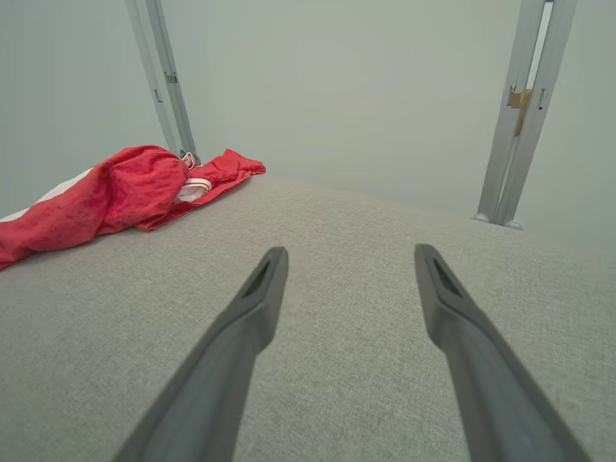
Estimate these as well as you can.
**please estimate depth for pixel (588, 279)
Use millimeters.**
274

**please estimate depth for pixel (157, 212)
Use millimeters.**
405

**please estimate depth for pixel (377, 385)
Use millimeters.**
206

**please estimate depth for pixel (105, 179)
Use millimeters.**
407

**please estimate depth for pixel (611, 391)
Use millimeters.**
181

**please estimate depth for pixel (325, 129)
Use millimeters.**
810

